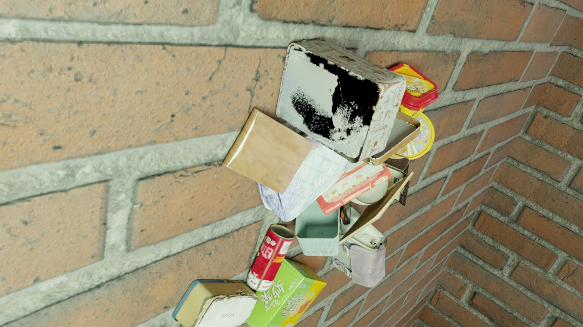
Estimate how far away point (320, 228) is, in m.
0.955
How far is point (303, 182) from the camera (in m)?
0.815
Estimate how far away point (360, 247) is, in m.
1.180
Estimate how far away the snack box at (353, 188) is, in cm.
92.9
